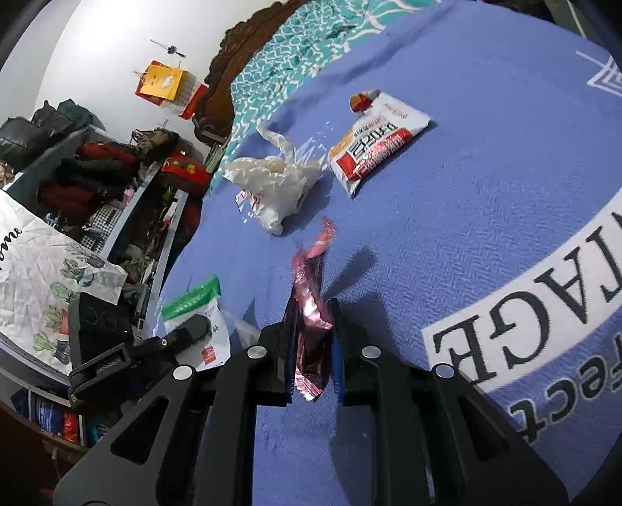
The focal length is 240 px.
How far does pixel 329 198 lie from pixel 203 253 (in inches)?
13.13

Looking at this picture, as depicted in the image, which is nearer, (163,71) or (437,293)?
(437,293)

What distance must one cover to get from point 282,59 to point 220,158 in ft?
3.13

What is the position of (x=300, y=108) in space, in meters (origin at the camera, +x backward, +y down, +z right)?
(-0.349, -0.238, -0.015)

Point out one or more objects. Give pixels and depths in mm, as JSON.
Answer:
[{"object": "crinkled pink foil wrapper", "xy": [311, 308], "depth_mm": 108}, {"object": "blue blanket", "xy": [447, 234], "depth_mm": 96}, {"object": "red-and-white snack packet", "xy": [377, 144], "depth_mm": 146}, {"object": "crumpled white plastic bag", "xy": [272, 187], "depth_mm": 167}]

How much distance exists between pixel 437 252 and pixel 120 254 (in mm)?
1713

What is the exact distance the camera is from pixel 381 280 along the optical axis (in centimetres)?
11.4

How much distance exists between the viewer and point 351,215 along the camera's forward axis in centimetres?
15.4

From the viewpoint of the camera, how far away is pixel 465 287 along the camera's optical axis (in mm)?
80

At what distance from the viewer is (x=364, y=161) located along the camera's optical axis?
0.494 feet

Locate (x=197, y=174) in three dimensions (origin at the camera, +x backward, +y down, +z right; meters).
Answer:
(-1.848, -0.668, -0.973)

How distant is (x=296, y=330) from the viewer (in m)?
0.10

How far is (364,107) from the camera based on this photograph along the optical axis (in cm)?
16.8

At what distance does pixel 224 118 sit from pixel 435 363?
7.485 ft

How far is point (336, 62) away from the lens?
1.023ft

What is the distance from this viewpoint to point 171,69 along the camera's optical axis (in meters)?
1.37

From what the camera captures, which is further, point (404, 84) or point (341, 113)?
point (341, 113)

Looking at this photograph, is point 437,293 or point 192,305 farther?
point 192,305
